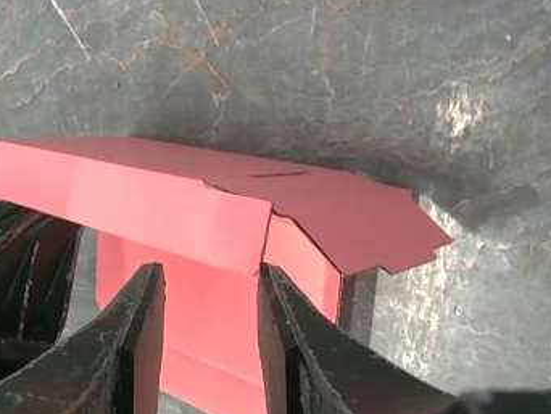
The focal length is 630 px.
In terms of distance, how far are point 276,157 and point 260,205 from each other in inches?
4.02

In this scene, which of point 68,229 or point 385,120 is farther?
point 68,229

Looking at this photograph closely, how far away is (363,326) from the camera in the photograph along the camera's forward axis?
0.254m

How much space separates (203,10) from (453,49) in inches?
4.51

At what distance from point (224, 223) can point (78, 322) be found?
0.223 m

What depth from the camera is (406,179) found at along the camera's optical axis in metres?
0.235

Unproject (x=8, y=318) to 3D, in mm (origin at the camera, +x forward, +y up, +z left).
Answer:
(266, -49, 117)

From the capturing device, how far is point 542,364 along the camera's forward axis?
0.714 ft

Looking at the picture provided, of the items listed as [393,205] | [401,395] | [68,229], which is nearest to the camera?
[401,395]

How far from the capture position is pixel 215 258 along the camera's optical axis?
6.93 inches

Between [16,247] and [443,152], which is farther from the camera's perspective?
[16,247]

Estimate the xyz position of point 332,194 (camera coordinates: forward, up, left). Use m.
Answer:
(0.206, 0.004, -0.018)

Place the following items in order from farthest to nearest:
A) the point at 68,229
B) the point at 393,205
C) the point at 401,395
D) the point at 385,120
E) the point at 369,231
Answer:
the point at 68,229, the point at 385,120, the point at 393,205, the point at 369,231, the point at 401,395

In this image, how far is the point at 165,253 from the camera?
0.310 meters

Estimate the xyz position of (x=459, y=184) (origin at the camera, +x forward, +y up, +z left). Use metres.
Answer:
(0.225, 0.008, -0.064)

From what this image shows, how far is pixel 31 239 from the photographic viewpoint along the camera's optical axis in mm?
271

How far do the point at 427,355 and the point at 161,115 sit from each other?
16.1cm

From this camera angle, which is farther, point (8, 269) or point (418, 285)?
point (8, 269)

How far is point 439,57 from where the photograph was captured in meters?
0.223

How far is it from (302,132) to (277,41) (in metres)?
0.039

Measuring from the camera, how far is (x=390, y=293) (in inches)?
9.66

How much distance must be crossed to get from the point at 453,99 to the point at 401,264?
0.072 m

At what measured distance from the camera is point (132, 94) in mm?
311
